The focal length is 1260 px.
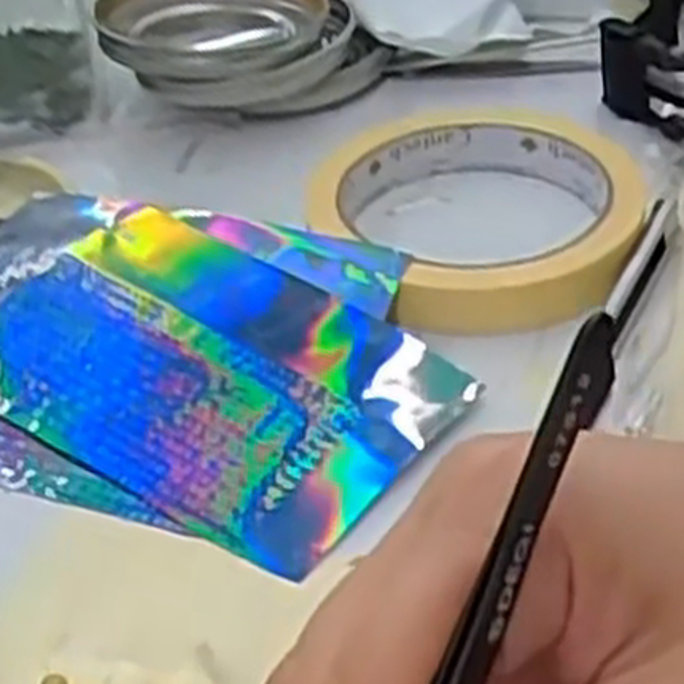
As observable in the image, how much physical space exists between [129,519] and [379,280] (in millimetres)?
95

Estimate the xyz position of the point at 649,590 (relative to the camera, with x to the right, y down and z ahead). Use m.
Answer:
(0.044, 0.036, 0.179)

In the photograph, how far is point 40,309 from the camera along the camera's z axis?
1.125 ft

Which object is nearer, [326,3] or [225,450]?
[225,450]

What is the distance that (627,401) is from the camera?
314 millimetres

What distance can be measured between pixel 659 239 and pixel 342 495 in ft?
0.416

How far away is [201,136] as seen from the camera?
433 millimetres

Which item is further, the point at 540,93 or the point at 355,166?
the point at 540,93

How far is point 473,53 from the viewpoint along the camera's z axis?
45.9 cm

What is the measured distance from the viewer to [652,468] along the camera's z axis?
0.188 metres

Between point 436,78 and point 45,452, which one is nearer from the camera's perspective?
point 45,452

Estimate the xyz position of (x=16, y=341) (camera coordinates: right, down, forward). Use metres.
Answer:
(-0.085, 0.000, 0.338)

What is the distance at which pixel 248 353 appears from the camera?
32.4 centimetres

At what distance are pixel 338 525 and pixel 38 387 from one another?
0.093 meters

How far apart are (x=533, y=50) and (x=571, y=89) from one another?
20 millimetres

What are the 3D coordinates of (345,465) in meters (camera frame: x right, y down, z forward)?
(0.001, 0.029, 0.296)

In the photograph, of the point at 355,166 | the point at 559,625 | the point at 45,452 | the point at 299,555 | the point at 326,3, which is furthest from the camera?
the point at 326,3

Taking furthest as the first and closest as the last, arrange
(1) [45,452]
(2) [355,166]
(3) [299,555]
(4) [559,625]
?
(2) [355,166] > (1) [45,452] > (3) [299,555] > (4) [559,625]

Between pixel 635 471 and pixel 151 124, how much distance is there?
0.293 meters

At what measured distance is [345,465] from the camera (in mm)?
296

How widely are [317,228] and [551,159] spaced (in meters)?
0.080

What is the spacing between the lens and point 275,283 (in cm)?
34.2

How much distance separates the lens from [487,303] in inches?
13.21
